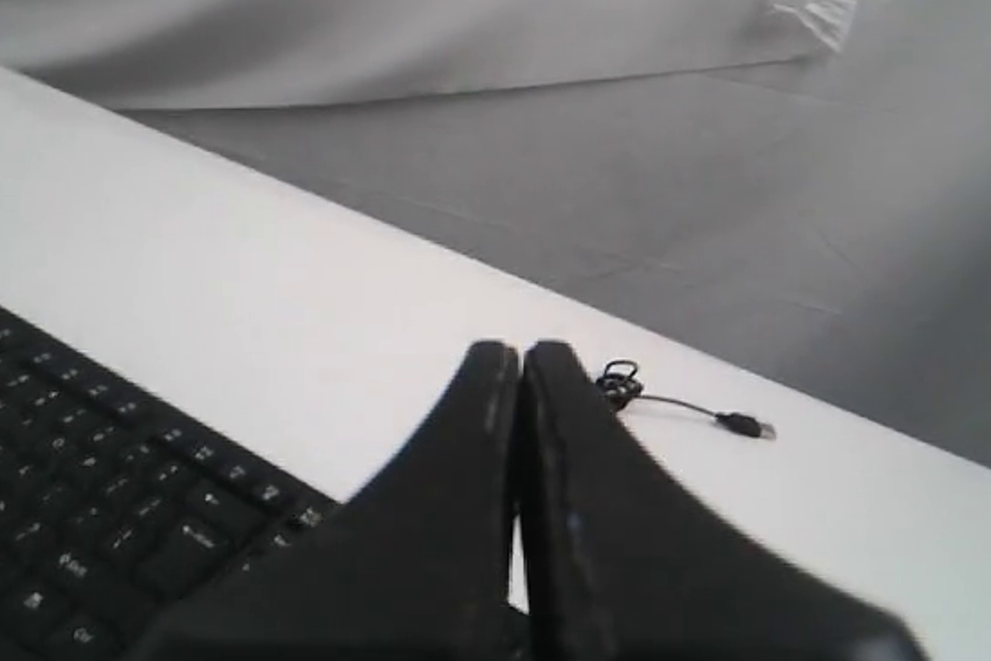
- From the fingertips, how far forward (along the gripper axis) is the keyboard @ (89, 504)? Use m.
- Approximately 0.206 metres
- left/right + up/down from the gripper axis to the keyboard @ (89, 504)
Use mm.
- Left 173 millimetres and down 174 millimetres
